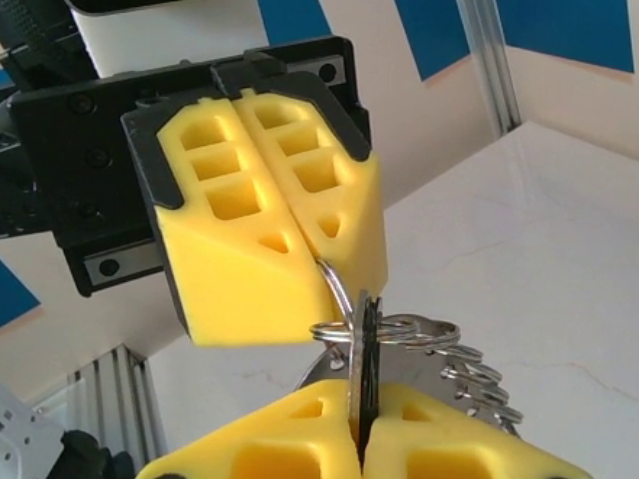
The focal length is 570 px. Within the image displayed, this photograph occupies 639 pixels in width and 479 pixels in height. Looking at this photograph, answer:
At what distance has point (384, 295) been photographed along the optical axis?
28.88 inches

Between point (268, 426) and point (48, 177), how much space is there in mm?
113

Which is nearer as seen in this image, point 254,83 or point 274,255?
point 274,255

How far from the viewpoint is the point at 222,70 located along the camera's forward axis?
0.16 m

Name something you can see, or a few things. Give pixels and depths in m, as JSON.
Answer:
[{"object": "key", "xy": [360, 348], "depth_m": 0.082}]

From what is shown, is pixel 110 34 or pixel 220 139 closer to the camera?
pixel 220 139

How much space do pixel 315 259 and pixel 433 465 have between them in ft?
0.15

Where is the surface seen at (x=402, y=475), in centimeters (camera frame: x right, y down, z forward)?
(0.9, 2.7, 6.6)

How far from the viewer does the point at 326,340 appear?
107 mm

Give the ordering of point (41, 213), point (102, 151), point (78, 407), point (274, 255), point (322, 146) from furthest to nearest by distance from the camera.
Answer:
1. point (78, 407)
2. point (41, 213)
3. point (102, 151)
4. point (322, 146)
5. point (274, 255)

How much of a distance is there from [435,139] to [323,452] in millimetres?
912

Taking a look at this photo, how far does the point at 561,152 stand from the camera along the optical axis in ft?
2.67

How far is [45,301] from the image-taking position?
2.652 ft

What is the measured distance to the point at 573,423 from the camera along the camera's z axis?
0.51 meters

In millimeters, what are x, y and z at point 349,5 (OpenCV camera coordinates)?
(43, -333, 789)

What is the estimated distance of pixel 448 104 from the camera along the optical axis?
92.1cm

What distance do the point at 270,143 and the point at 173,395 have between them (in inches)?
26.84

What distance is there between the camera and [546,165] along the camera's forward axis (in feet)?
2.64
